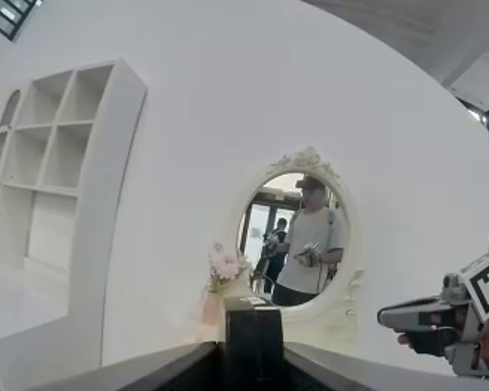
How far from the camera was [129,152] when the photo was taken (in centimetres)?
106.8

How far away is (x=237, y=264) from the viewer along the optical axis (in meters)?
0.763

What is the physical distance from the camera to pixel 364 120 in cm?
96.3

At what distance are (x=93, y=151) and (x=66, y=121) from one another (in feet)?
0.981

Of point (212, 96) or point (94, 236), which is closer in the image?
point (94, 236)

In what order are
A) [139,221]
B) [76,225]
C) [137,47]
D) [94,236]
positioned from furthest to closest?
[137,47] → [139,221] → [94,236] → [76,225]

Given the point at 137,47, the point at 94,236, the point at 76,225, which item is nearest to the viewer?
the point at 76,225

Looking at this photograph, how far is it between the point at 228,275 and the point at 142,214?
536 millimetres

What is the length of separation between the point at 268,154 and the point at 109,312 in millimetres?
1083

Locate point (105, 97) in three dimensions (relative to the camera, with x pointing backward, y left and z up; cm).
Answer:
(-86.8, 59.3, 43.9)

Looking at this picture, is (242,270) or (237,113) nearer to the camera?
(242,270)

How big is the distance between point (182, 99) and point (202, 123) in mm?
185

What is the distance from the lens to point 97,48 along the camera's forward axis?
4.213 ft

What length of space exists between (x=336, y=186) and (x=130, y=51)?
4.630 feet

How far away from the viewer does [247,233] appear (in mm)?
930

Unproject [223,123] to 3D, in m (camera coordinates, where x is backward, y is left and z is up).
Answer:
(-1.031, 0.098, 0.334)

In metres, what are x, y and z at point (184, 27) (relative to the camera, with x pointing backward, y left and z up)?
(-1.206, 0.352, 1.016)

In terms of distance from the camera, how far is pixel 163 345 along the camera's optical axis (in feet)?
2.830

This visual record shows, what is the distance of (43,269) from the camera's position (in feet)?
3.262

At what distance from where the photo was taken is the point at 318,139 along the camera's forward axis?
37.88 inches

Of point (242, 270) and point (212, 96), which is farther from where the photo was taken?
point (212, 96)

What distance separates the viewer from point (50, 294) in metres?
0.805

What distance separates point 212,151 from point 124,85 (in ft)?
1.738
